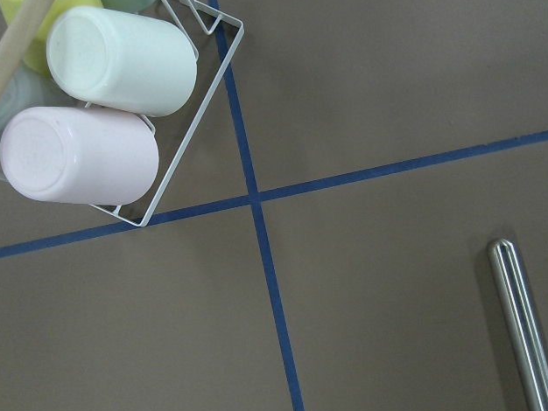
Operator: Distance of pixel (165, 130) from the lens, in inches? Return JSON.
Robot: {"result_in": 16.0}
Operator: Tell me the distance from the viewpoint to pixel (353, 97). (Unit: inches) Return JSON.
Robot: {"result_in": 16.0}
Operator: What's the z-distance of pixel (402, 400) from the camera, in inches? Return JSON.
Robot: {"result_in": 14.8}
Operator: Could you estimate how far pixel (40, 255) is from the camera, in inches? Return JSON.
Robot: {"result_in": 15.6}
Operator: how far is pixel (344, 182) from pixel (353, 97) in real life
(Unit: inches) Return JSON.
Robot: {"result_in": 3.4}
